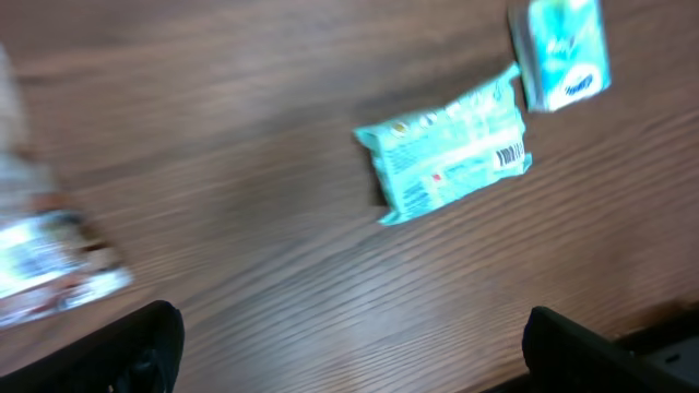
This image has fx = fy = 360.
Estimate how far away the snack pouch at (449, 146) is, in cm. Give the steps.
Physical size: about 11.2 cm
Edge pixels: (378, 176), (520, 118)
Apparent size = sqrt((520 - 378)^2 + (176 - 118)^2) = 153 px
Depth = focal length * physical size / apparent size = 360 * 11.2 / 153 = 26.4 cm
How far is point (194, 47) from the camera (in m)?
0.226
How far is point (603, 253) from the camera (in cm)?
31.6
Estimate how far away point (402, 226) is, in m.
0.279
